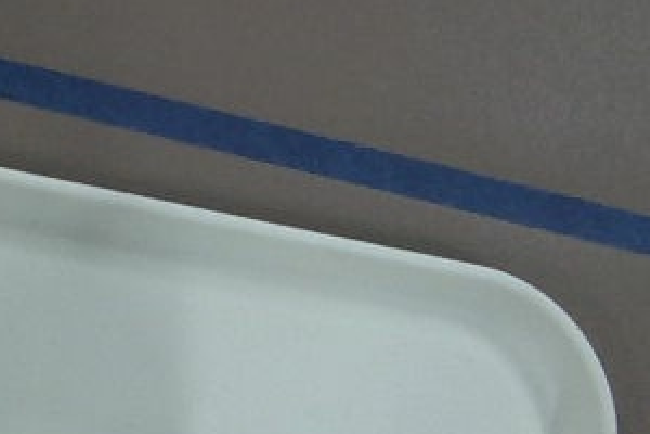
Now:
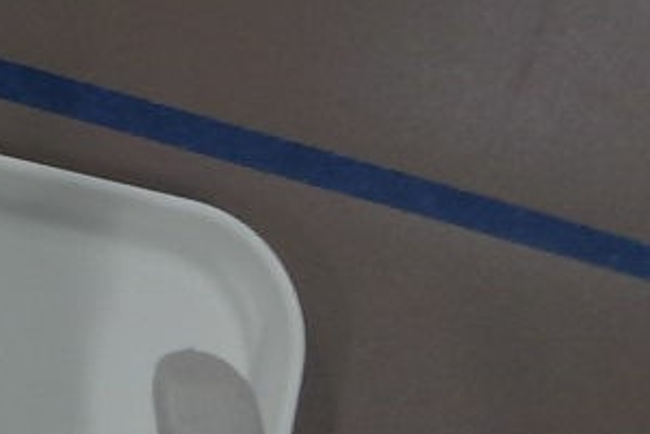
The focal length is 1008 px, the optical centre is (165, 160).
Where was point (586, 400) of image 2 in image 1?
out of view
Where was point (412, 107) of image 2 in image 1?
out of view
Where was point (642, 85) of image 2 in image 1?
out of view
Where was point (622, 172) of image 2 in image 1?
out of view
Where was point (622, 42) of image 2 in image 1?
out of view
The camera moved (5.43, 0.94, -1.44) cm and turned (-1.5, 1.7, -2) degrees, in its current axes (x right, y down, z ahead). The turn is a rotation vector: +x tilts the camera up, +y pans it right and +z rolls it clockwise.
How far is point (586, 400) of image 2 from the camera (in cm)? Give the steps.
In image 1: out of view, so can't triangulate
Estimated depth ≈ 25.4 cm
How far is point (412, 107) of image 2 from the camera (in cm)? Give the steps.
In image 1: out of view, so can't triangulate
Estimated depth ≈ 26.7 cm
